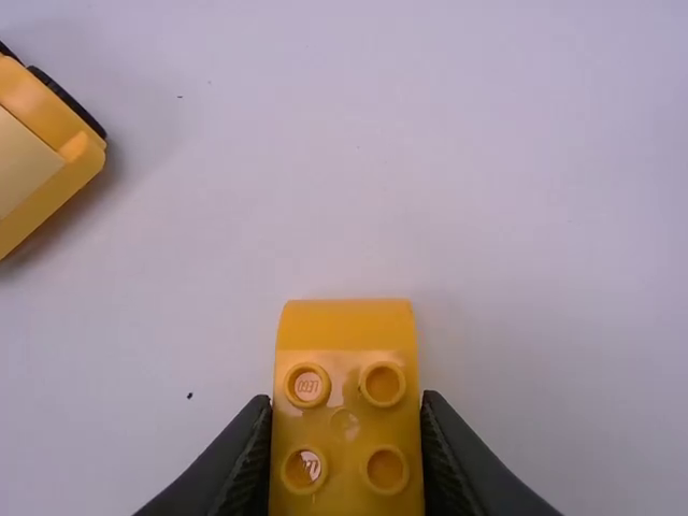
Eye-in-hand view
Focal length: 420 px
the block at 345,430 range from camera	86 mm
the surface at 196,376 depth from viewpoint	113 mm
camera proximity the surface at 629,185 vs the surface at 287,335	The surface at 287,335
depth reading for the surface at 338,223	126 mm
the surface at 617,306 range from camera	113 mm
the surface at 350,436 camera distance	85 mm
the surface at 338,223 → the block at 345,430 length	61 mm
